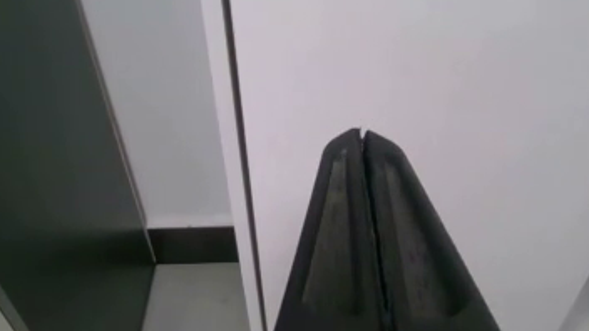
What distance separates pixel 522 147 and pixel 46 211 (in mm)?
391

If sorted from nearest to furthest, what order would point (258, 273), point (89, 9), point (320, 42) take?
point (320, 42) < point (258, 273) < point (89, 9)

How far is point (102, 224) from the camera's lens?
0.608 meters

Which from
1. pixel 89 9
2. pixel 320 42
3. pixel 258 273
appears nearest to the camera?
pixel 320 42

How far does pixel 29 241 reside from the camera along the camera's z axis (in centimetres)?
45.2

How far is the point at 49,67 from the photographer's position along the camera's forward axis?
1.608 feet

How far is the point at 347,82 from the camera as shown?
289mm

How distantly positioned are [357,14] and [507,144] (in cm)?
12.5

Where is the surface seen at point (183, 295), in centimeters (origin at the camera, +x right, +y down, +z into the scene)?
(-15.4, 18.1, 76.1)

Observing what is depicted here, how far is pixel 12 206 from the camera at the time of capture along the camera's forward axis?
42.8 cm

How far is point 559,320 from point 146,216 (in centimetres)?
52.7

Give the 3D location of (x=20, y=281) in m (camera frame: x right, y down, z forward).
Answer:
(-0.217, 0.093, 0.438)

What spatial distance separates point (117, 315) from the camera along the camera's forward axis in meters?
0.645

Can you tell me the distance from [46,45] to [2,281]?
0.204 meters

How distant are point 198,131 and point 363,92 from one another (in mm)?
394

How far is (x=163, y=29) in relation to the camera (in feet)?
1.872

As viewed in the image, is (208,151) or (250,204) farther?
(208,151)

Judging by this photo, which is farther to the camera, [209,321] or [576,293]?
[209,321]

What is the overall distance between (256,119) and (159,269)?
54.7 centimetres

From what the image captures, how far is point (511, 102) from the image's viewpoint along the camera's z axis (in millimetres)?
296

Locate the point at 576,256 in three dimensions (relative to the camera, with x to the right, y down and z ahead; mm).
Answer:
(205, 66, 383)

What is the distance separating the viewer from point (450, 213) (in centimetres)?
35.5
